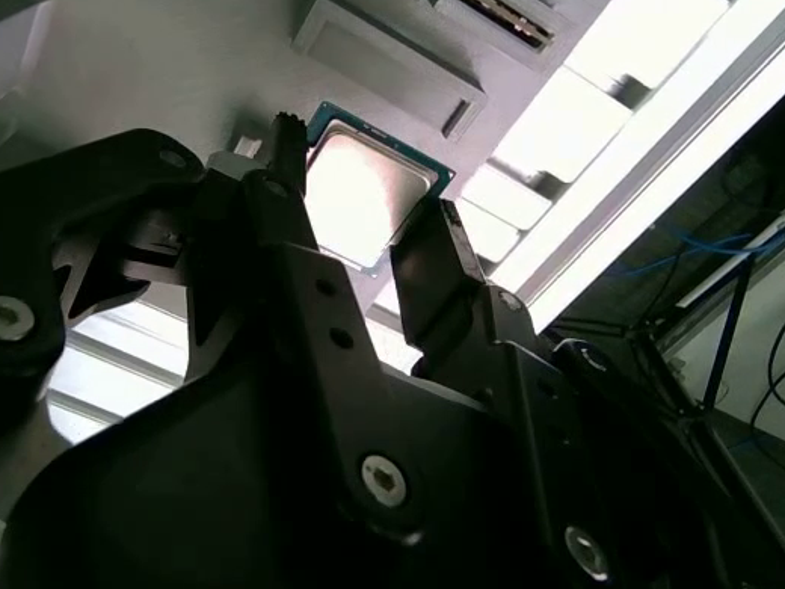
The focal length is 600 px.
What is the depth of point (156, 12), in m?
0.176
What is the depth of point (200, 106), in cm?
19.1
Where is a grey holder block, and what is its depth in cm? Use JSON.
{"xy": [382, 61], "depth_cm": 17.2}
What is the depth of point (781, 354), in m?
1.181
